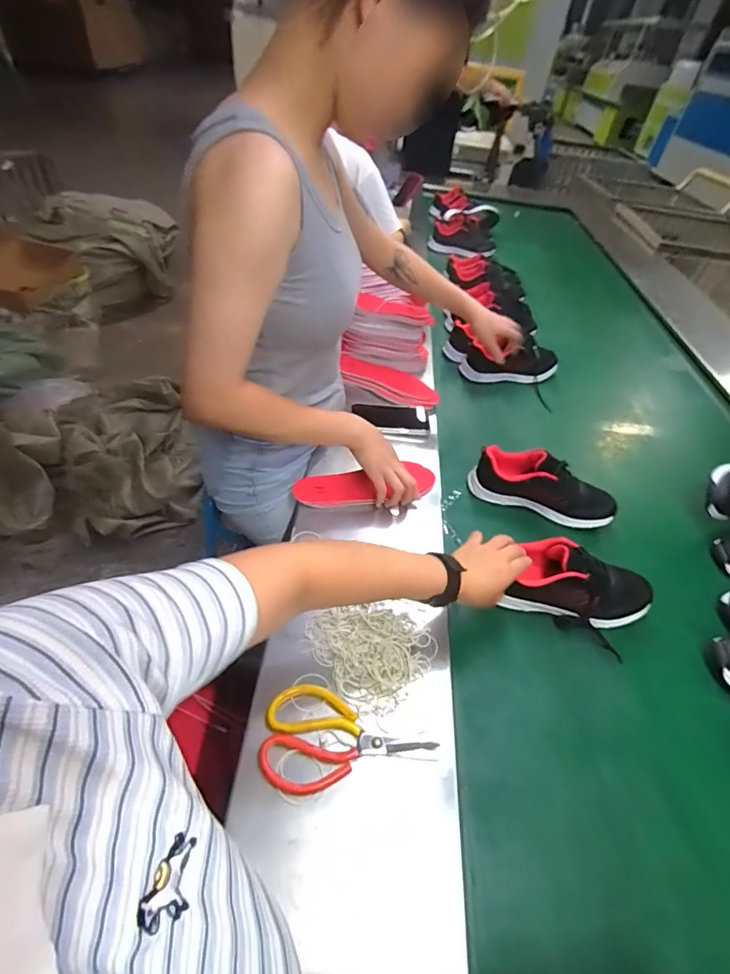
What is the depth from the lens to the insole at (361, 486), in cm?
77.6
